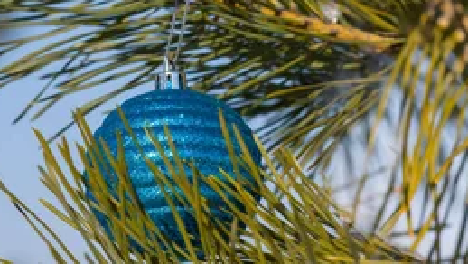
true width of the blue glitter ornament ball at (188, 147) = 58 millimeters
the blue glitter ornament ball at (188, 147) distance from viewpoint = 706 millimeters
